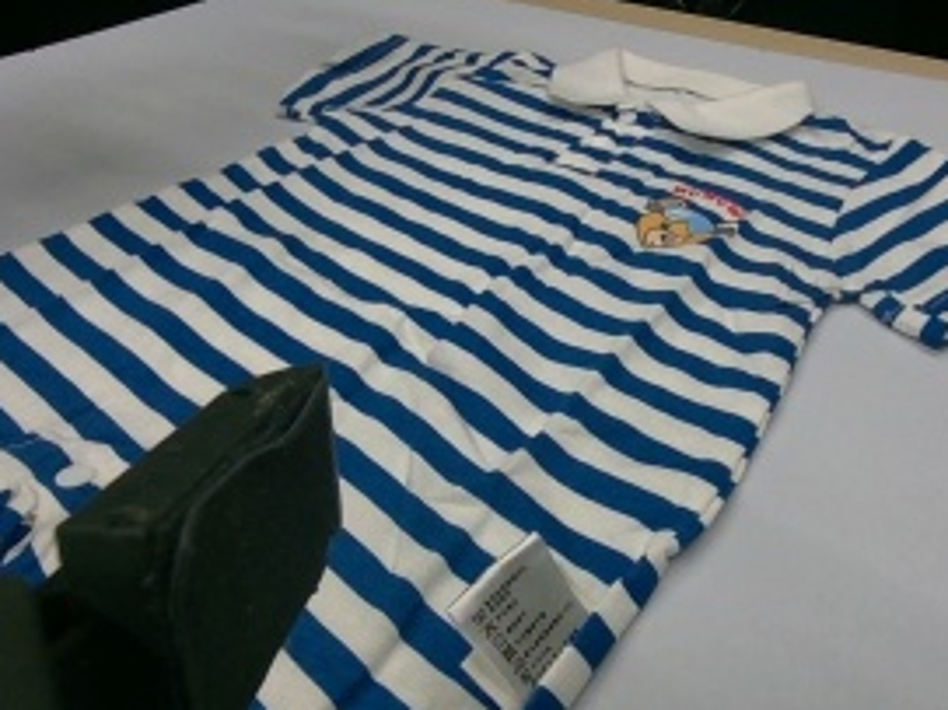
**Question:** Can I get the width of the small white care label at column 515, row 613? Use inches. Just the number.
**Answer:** 1.1

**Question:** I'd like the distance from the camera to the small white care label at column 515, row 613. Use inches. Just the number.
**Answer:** 6.1

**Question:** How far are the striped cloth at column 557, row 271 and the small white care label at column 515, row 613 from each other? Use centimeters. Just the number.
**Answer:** 14.7

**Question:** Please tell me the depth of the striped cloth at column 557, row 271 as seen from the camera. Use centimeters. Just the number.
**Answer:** 27.7

